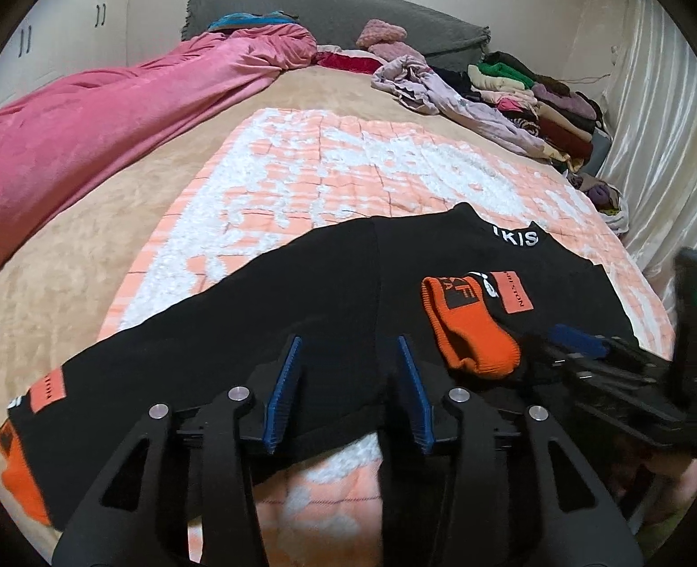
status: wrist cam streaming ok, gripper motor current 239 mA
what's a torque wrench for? It tightens a bolt or nut to a set torque.
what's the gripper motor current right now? The gripper motor current is 239 mA.
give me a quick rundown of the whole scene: A black long-sleeved top with orange cuffs is spread on a peach-and-white quilt on a bed, with dark gripper jaws in front of it. A pink blanket is on the left and a pile of folded clothes is at the back right. White cabinets and a pale curtain are in the background.
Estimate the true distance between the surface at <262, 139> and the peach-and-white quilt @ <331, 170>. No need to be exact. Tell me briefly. Roughly 15 cm.
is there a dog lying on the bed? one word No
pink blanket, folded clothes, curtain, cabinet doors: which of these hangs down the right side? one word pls Curtain
